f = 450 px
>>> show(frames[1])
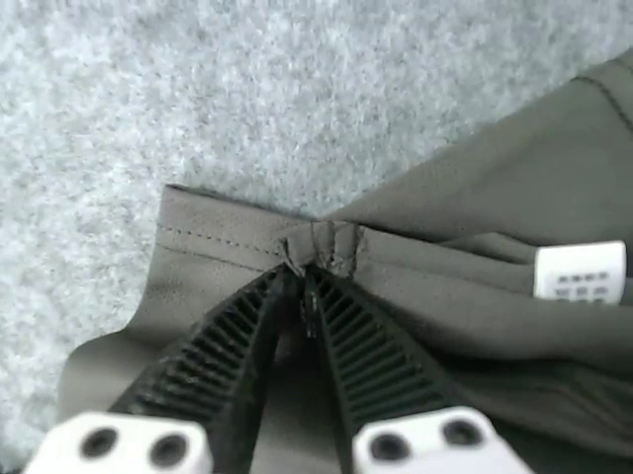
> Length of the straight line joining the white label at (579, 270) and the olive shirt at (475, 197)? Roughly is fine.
Approximately 32 mm
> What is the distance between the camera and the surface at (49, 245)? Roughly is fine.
Approximately 136 mm
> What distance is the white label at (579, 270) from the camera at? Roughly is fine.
Approximately 115 mm
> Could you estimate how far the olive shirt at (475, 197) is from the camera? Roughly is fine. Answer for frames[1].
Approximately 118 mm
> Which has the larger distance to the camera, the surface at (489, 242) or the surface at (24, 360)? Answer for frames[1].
The surface at (24, 360)
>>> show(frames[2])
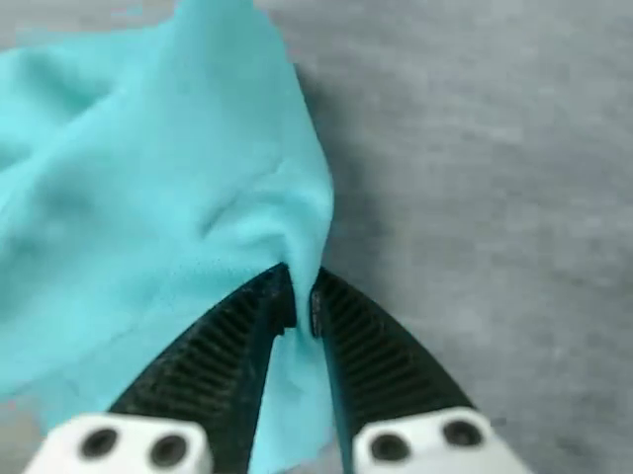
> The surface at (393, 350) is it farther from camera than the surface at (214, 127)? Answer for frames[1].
No
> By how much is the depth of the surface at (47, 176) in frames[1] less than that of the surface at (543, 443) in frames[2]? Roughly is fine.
21 mm
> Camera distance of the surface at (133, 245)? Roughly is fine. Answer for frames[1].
Approximately 133 mm
